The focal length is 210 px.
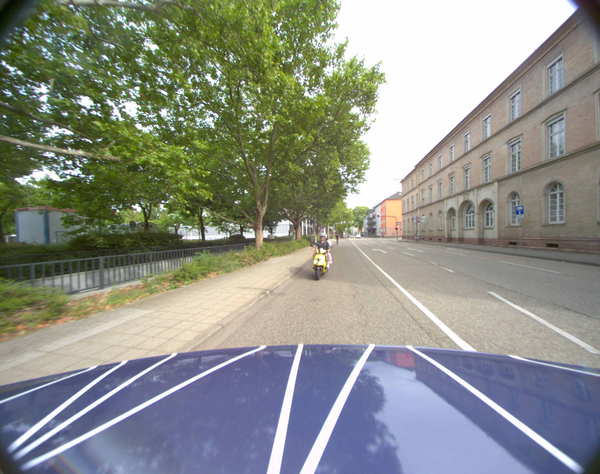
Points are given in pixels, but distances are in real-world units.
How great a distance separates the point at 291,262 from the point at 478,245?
2040cm

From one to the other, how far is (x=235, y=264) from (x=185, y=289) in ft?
10.4

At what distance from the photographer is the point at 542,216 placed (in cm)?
1441

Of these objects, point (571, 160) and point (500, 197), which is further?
point (500, 197)

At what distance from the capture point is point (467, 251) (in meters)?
17.1

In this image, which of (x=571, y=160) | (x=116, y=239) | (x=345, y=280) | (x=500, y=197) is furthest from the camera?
(x=500, y=197)

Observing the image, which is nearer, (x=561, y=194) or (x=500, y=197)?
(x=561, y=194)

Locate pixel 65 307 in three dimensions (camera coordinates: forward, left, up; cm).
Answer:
(386, 432, -125)

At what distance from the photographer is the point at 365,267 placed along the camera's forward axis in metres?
10.9

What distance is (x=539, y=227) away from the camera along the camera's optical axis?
14692 mm

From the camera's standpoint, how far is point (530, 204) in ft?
50.3

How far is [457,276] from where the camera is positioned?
7.60 m

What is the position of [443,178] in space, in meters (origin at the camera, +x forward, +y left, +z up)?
(28.57, -19.35, 8.27)

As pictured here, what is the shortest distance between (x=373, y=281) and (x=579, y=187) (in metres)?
14.9

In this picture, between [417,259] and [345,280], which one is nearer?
[345,280]

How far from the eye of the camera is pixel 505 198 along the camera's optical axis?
58.2 ft

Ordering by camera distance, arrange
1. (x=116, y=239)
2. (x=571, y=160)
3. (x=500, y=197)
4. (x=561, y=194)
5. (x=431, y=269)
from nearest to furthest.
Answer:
(x=431, y=269)
(x=116, y=239)
(x=571, y=160)
(x=561, y=194)
(x=500, y=197)

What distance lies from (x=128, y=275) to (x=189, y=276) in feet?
22.4

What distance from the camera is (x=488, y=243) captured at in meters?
20.6

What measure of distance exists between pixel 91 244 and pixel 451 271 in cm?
1633

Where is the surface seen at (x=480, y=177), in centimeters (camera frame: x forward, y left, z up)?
(2096, -1786, 612)

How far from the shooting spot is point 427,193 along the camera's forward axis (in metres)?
34.5

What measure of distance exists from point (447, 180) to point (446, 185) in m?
0.72
